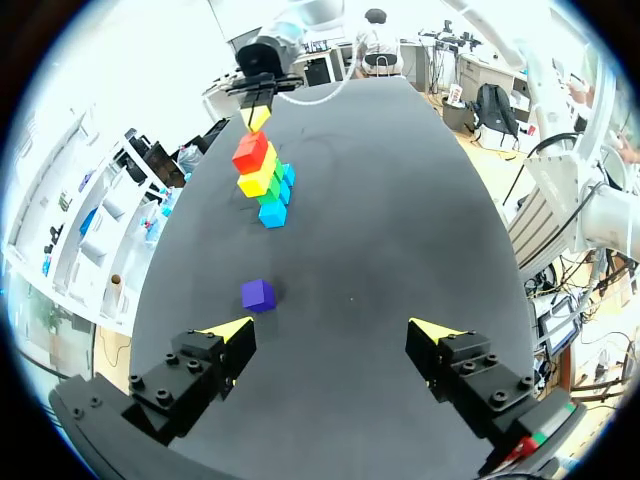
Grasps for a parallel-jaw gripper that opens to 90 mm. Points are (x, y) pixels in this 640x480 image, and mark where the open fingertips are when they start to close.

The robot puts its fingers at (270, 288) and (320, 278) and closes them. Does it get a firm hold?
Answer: No

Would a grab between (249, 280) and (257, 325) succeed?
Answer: Yes

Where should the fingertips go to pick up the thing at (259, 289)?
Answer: [[249, 321], [273, 276]]

